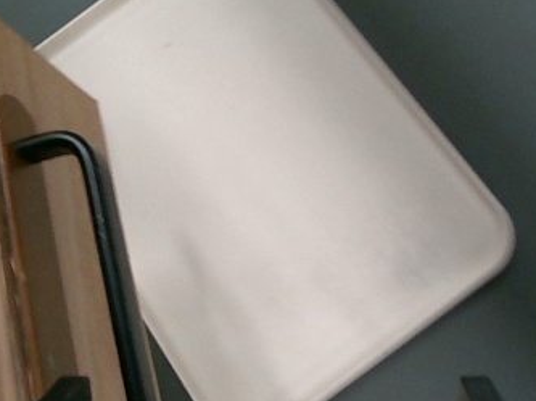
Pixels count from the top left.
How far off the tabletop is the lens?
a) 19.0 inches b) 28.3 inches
a
